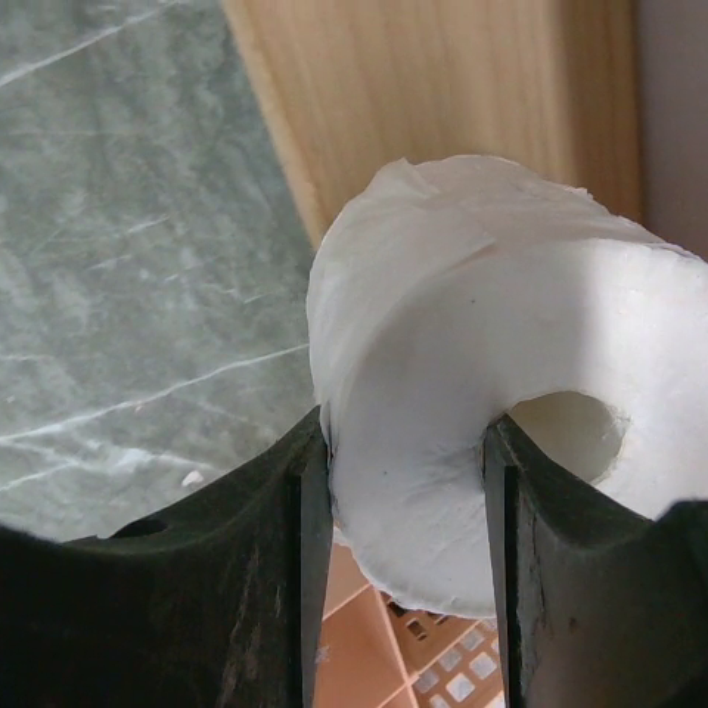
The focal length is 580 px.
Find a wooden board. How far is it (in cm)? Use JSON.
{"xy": [366, 84], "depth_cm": 21.1}
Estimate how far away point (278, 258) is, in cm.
28.2
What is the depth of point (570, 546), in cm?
6.6
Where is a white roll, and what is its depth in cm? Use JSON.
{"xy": [478, 288], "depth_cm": 11.2}
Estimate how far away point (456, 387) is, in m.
0.12
